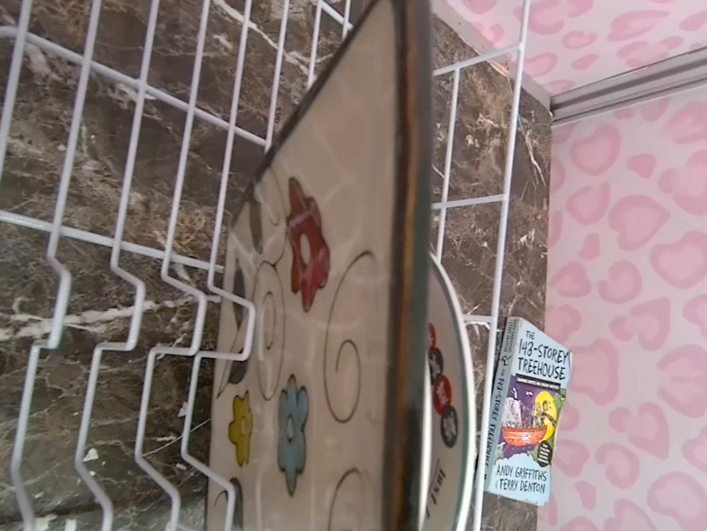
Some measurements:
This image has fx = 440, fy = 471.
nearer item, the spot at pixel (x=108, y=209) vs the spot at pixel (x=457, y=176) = the spot at pixel (x=108, y=209)
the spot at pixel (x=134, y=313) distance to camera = 255 mm
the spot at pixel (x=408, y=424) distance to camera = 63 mm
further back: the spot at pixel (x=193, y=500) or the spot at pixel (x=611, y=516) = the spot at pixel (x=611, y=516)
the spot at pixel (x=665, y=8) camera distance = 496 mm
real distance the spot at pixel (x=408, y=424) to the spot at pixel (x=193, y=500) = 266 mm
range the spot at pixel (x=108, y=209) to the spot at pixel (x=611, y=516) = 718 mm
